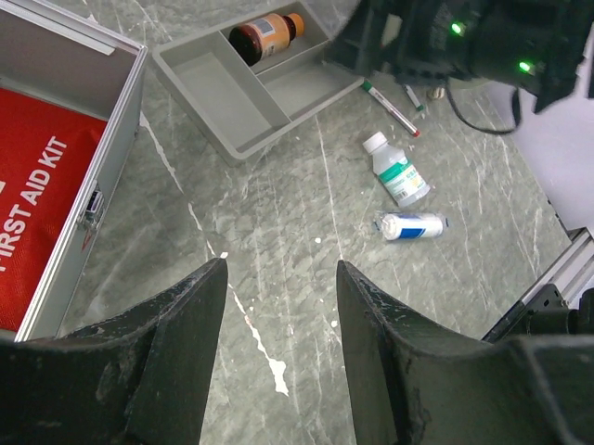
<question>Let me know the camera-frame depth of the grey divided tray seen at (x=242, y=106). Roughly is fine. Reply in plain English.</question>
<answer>Roughly 429 mm.</answer>
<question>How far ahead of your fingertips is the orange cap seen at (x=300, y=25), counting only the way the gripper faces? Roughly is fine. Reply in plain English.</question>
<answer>412 mm.</answer>
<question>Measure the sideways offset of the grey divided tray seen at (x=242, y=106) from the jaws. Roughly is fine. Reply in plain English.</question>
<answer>68 mm left.</answer>
